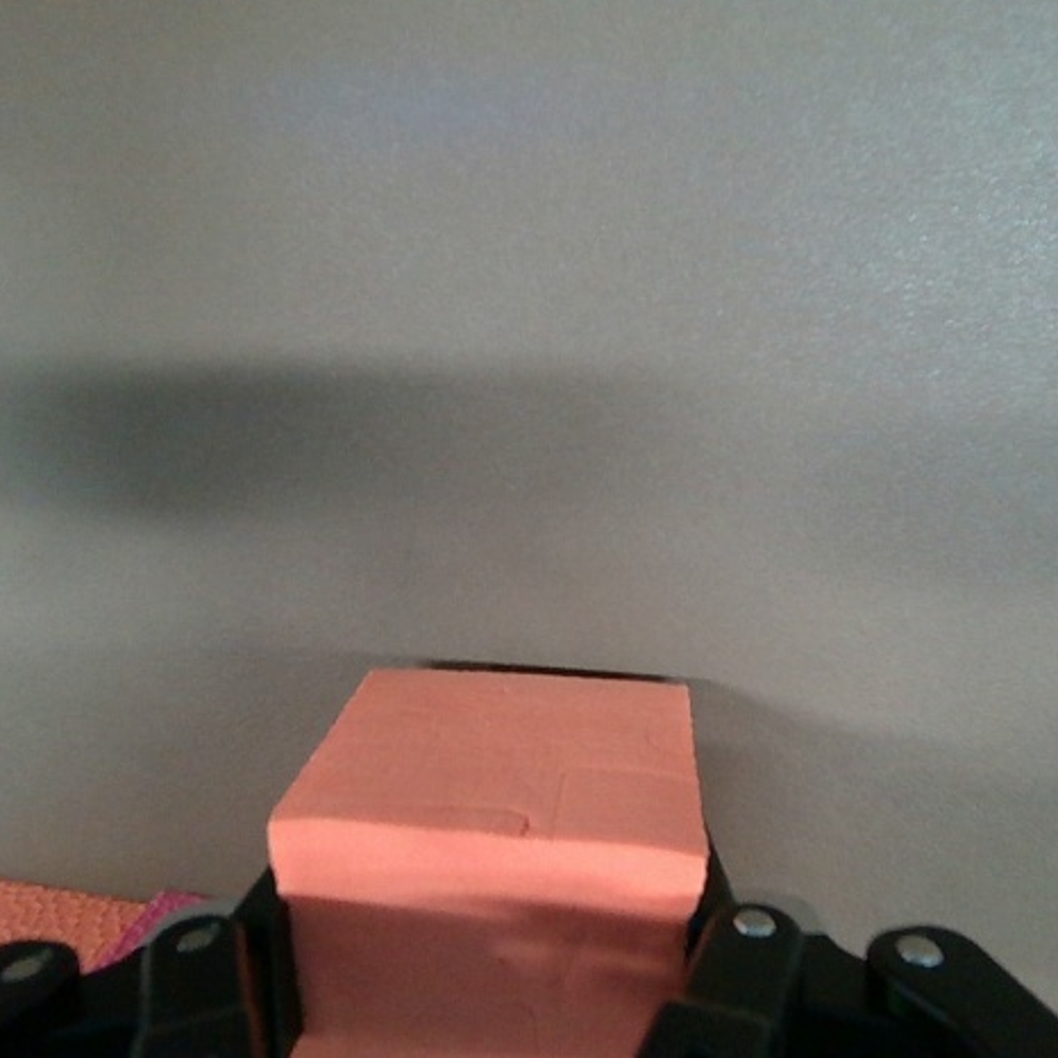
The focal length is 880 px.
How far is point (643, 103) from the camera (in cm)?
15.8
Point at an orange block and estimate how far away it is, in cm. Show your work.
Position in the image: (489, 841)
Opposite edges: (273, 863), (704, 863)
Span in the image = 704 − 273 = 431 px
Real span ≈ 5.9 cm
Distance = focal length × real span / span in the image = 880 × 5.9 / 431 = 12.0 cm
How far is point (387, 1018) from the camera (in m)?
0.125
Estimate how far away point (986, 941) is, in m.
0.180
